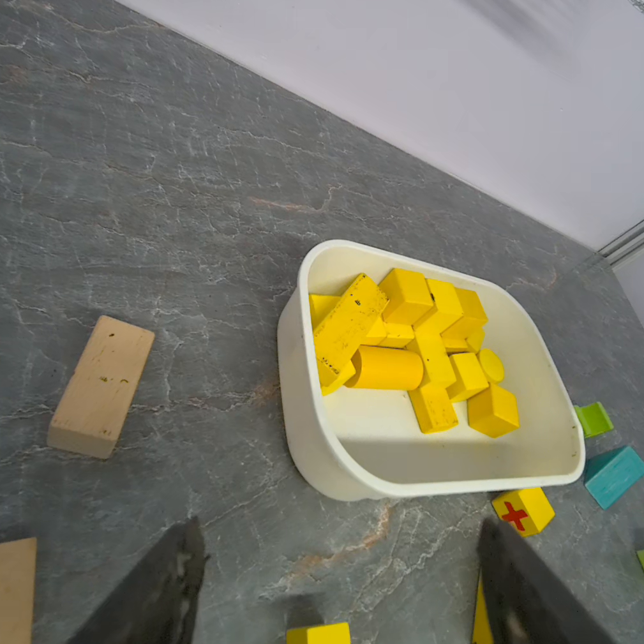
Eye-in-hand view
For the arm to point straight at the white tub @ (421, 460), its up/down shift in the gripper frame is 15.9 cm down.
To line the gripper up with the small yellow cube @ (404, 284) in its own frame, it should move 5.6 cm right and 4.8 cm down.
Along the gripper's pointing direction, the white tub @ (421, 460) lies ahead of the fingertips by 17.9 cm.
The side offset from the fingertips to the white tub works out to 6.9 cm right.
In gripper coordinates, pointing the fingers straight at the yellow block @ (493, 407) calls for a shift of 13.5 cm right and 14.5 cm down.
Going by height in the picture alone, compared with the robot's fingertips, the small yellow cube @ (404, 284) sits higher.
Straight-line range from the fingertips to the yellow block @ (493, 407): 29.6 cm.
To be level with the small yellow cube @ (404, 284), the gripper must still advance 23.6 cm.
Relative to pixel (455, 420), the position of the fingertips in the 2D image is lower.
